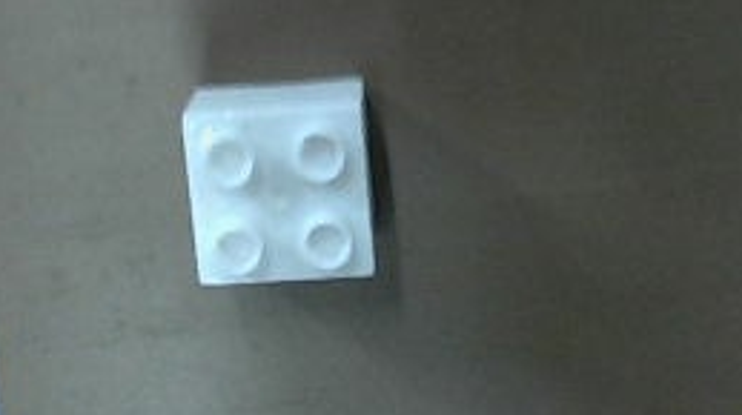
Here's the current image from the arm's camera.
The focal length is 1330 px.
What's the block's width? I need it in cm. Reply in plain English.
The width of the block is 3.2 centimetres.
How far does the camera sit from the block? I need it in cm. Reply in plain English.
The range from the camera to the block is 23.4 centimetres.
